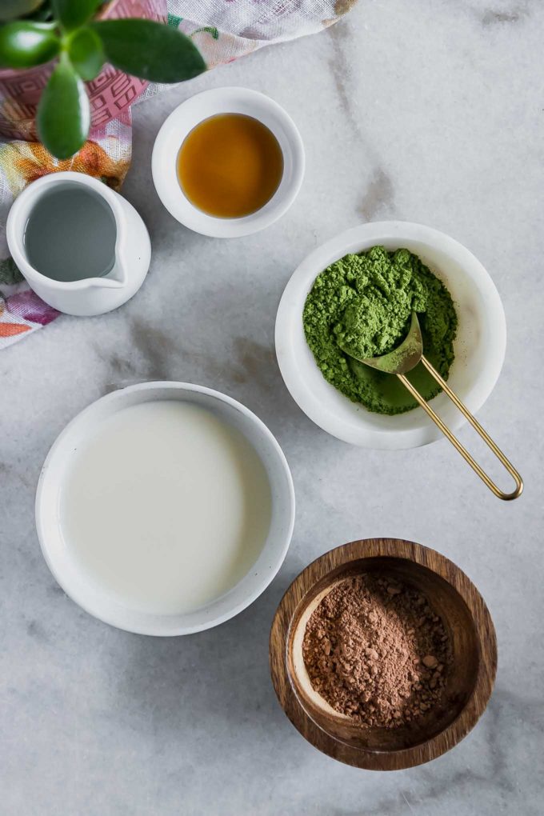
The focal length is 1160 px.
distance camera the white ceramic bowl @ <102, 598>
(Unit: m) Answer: 0.577 metres.
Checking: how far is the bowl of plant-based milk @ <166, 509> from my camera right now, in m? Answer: 0.582 metres.
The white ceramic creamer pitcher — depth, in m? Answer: 0.551 metres.
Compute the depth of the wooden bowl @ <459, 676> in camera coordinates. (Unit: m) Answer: 0.571 metres.
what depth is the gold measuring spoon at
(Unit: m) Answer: 0.579 metres.
